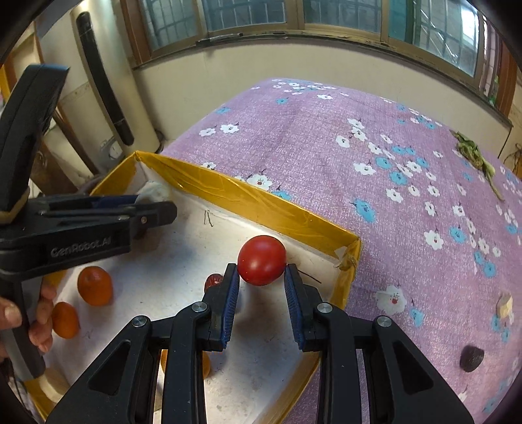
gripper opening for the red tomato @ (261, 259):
2.8 centimeters.
